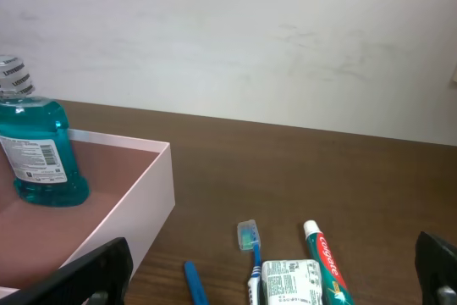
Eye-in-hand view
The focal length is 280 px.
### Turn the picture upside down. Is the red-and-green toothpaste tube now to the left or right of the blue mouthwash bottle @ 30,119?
left

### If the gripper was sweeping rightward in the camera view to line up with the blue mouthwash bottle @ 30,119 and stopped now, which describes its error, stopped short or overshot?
overshot

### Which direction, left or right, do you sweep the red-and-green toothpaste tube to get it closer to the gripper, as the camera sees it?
left

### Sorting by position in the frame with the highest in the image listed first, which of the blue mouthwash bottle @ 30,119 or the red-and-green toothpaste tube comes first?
the blue mouthwash bottle

